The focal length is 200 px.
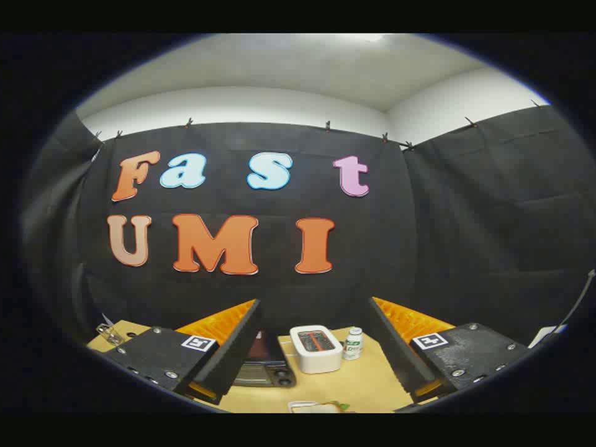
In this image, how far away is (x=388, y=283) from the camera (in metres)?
0.832

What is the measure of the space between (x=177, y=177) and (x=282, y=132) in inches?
20.22

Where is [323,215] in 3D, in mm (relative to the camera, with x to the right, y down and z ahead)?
(104, -37, 820)

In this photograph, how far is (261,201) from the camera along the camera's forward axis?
0.781 meters

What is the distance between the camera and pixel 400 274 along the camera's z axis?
848 millimetres

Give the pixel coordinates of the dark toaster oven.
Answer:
[264,366]

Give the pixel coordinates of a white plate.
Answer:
(315, 406)

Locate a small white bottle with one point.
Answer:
(353,343)

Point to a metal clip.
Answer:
(109, 334)

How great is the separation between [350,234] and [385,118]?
1898mm

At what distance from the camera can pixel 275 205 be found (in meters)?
0.788

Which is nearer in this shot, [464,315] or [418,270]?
[464,315]

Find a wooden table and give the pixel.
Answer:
(369, 382)

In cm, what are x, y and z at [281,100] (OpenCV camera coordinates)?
(-18.8, -135.4, 160.9)

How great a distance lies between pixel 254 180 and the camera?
0.787 metres

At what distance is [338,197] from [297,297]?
0.502 metres

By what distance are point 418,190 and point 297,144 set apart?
65.2 centimetres

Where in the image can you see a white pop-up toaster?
[316, 349]

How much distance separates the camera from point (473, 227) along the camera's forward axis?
24.28 inches

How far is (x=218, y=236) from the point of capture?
0.733 m

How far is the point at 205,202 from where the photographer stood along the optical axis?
2.435 ft
